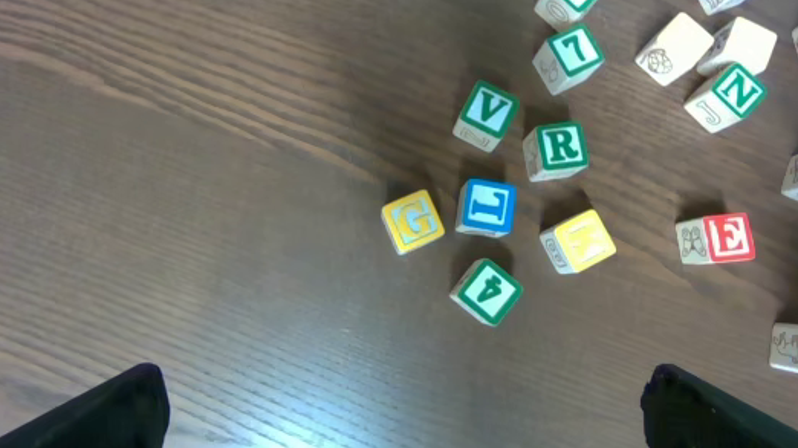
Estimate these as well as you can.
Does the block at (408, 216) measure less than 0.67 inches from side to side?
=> No.
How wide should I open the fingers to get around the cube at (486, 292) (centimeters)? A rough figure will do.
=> 3
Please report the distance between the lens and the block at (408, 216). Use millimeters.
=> 299
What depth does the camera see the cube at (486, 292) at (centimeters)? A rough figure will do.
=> 30
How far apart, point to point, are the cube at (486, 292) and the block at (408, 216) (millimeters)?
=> 65
